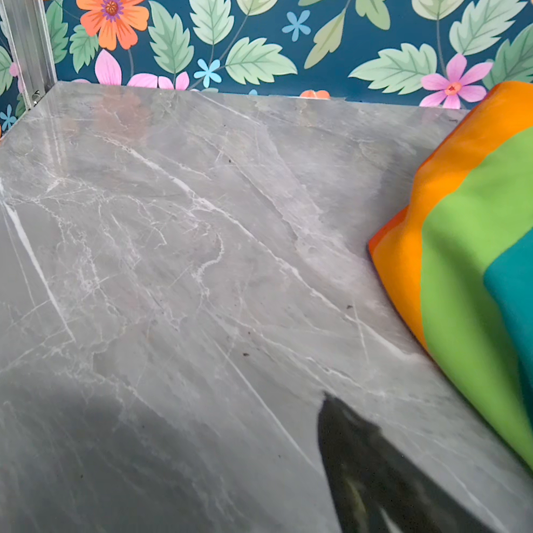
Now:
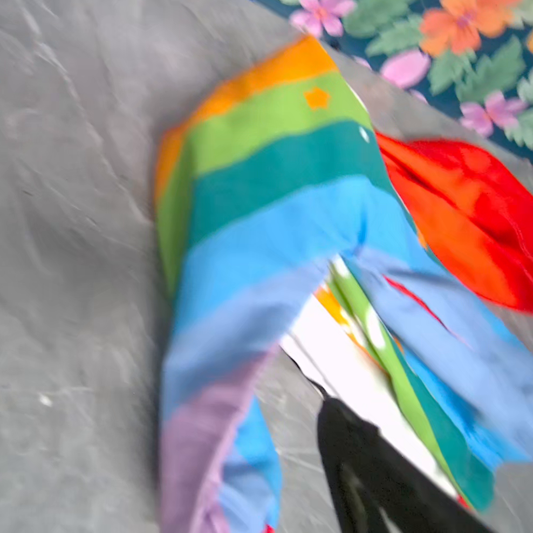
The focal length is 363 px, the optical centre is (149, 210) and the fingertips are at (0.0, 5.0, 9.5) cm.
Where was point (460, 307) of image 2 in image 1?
out of view
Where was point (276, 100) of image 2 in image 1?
[527, 151]
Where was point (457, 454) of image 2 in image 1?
out of view
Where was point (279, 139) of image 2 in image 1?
out of view
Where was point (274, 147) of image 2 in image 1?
out of view
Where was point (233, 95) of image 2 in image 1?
[459, 167]
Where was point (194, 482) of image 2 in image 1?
out of view
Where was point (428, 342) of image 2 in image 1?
out of view
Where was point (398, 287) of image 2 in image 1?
out of view
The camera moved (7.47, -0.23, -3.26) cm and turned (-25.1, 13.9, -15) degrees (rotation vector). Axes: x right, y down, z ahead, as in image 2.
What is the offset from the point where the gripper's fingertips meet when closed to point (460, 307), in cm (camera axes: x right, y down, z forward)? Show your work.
Same point in image 1: out of view, so can't triangulate
Depth by eye: about 23.5 cm
Right of the camera: about 20.3 cm
Down from the camera: about 5.9 cm
From the fingertips = (right, down, depth) - fingertips = (20.3, 5.9, 23.5) - (0.0, 5.0, 9.5) = (20.3, 0.9, 14.0) cm
Between the fingers? no
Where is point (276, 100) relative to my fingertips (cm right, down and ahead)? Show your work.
Same point in image 1: (527, 151)
Lens distortion: small
With the camera's turn undone = (527, 151) rotated by (25.1, -13.9, 15) degrees = (427, 85)
Parallax in x = 427 - 276 = 151 px
Pixels from centre = 427 - 149 = 278 px
Depth = (focal length * move right - pixels from centre * move ahead) / parallax = (363 * 7.47 - 278 * (-3.26)) / 151 = (2711.61 - (-906.28)) / 151 = 3617.89 / 151 = 24.0 cm
Right of the camera: about 8.5 cm
Down from the camera: about -6.8 cm
From the fingertips = (right, down, depth) - fingertips = (8.5, -6.8, 24.0) - (0.0, 5.0, 9.5) = (8.5, -11.8, 14.5) cm
Between the fingers? no
